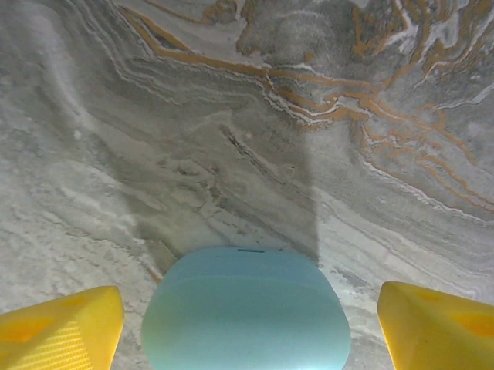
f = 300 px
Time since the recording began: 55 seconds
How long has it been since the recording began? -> 55 seconds
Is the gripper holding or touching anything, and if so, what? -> The gripper does not appear to be holding anything, as there are gaps between its fingers and the object between them.
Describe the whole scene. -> A smooth, rounded light teal object is at the bottom of the view, between two yellow gripper fingers. Behind it is a grey marble-patterned surface with white streaks and orange-brown veins. A soft shadow falls across part of the surface.
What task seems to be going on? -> Possibly picking up or placing the teal object
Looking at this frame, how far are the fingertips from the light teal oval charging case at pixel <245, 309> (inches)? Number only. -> 0.6
